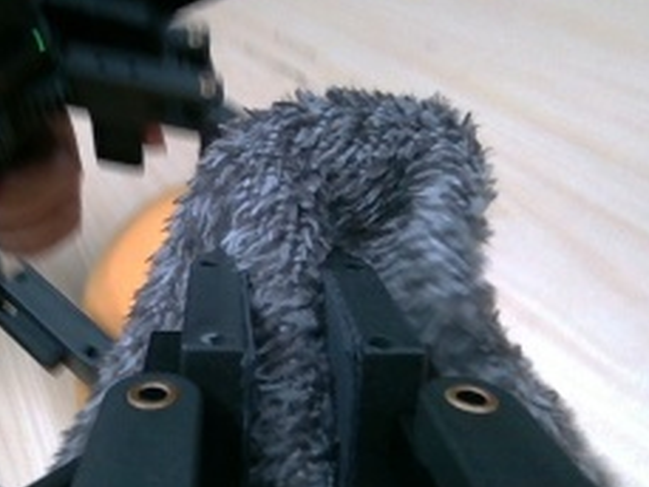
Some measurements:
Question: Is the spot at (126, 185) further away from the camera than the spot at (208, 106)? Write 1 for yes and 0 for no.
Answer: 1

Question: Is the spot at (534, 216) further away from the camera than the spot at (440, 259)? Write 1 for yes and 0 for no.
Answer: 1

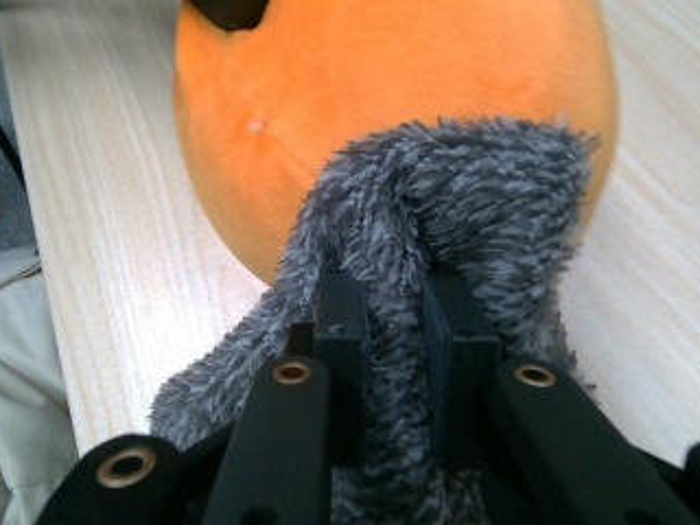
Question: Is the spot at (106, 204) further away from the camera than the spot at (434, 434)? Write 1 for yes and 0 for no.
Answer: 1

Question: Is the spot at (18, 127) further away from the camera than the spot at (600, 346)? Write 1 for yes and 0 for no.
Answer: 1

